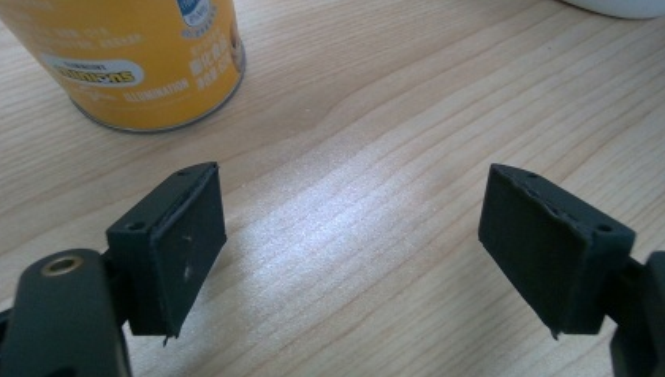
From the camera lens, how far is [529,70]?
0.157 metres

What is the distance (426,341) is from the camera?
10.4 cm

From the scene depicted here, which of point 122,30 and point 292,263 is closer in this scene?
point 122,30

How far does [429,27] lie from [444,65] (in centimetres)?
2.4

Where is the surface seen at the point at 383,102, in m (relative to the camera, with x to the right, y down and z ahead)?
(0.021, -0.036, 0.142)

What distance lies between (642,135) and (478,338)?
118mm

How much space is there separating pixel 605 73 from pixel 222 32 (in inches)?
6.72

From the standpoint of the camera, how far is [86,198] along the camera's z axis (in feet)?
0.378

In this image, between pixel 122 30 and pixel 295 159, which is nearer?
pixel 122 30

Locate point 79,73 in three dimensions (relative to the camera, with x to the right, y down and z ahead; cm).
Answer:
(-7.4, -3.4, 10.0)

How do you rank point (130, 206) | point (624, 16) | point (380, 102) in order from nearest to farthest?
point (130, 206), point (380, 102), point (624, 16)

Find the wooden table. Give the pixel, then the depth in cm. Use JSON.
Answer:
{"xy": [344, 236], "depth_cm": 11.6}

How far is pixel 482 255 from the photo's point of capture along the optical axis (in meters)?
0.117

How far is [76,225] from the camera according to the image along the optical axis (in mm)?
111

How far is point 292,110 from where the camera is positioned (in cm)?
13.7

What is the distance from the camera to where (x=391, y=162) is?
130 millimetres

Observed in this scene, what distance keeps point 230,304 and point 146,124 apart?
71mm

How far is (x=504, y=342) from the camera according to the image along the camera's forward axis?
10.5cm
